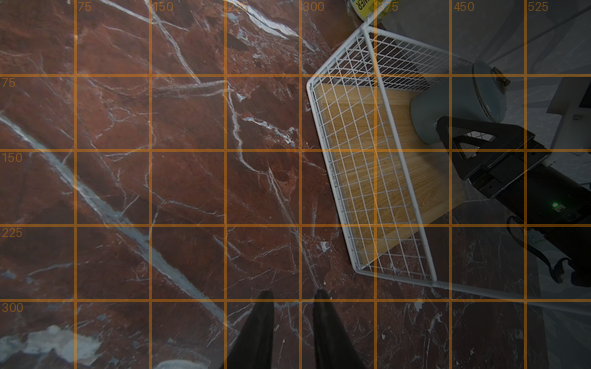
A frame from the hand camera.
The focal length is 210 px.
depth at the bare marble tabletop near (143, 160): 14 cm
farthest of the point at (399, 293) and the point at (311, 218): the point at (399, 293)
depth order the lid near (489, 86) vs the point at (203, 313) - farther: the lid near (489, 86)
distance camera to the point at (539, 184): 22 cm
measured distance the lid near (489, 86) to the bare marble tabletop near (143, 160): 37 cm
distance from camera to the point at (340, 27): 28 cm
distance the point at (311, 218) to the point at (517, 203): 24 cm
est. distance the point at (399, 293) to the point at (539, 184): 19 cm
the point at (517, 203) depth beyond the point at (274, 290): 6 cm
